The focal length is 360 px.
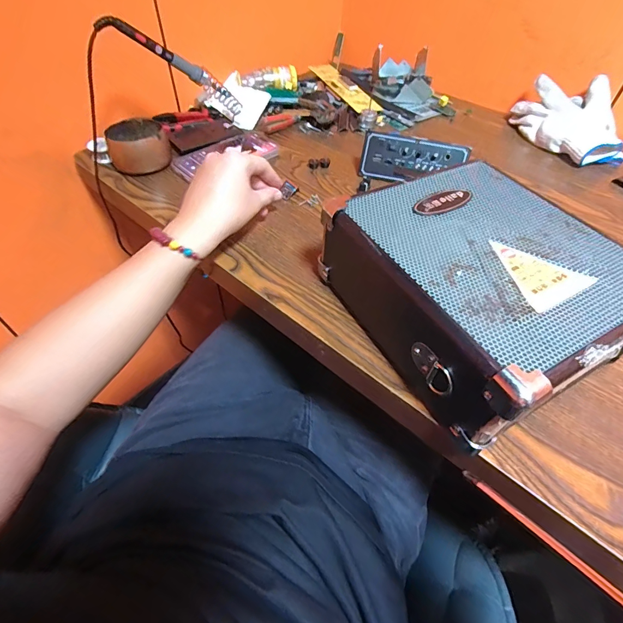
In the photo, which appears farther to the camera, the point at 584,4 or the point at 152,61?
the point at 584,4

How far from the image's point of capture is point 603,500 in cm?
27.6

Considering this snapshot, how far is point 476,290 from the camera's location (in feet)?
0.926

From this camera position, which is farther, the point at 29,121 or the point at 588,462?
the point at 29,121

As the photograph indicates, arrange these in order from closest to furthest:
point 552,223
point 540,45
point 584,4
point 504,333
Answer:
point 504,333 → point 552,223 → point 584,4 → point 540,45

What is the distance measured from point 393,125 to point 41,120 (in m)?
0.562

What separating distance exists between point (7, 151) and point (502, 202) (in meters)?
0.616

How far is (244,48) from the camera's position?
714mm

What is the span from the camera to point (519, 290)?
0.281 meters

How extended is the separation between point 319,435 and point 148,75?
0.573 m

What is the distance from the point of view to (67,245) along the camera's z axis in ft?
2.194

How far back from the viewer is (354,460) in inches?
17.21

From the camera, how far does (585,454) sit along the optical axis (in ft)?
0.983

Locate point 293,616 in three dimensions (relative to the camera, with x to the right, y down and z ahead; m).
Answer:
(-0.013, 0.216, 0.257)

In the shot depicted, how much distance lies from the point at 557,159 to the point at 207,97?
0.615 meters

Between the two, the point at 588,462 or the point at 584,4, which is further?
the point at 584,4

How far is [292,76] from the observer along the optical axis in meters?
0.675

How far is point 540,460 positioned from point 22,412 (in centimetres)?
44.0

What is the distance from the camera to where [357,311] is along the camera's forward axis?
1.245 feet

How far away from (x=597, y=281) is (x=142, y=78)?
2.050ft

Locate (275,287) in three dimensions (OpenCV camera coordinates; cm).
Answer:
(-4.1, -2.7, 41.0)

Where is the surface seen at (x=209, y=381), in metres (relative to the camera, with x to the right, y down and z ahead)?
(-0.136, 0.093, 0.487)

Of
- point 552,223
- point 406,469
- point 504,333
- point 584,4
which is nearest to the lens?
point 504,333
